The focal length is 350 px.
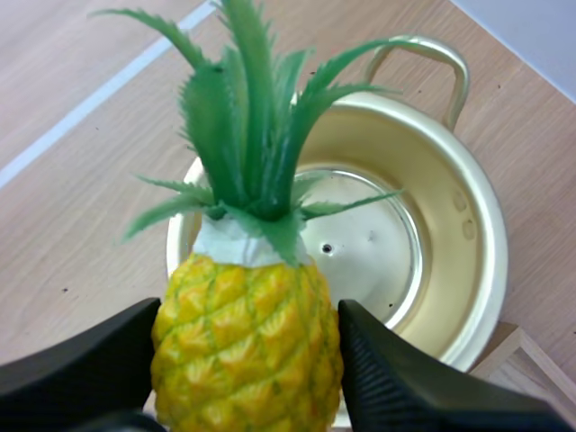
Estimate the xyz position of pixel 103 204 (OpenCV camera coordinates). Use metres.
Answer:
(-0.140, -0.011, 0.258)

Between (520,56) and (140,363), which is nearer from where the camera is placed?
(140,363)

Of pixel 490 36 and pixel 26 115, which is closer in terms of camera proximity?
pixel 490 36

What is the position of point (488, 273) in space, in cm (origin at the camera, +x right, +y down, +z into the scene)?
(8.9, 2.5, 15.8)

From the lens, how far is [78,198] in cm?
26.1

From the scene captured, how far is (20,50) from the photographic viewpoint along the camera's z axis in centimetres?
29.0

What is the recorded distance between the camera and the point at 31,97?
0.28 metres

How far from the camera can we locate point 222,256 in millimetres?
98

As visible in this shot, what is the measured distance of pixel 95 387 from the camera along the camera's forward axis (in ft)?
0.27

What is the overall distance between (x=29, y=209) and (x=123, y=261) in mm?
89

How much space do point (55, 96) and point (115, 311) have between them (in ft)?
0.59

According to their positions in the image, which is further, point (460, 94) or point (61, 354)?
point (460, 94)

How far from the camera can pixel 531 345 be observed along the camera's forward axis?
19.6cm

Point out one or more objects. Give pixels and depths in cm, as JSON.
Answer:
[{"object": "pineapple", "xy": [245, 346], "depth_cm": 8.5}]

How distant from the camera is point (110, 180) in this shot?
0.859ft

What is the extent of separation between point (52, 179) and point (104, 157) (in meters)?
0.04

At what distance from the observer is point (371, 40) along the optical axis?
265mm

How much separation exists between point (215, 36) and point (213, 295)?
253 millimetres
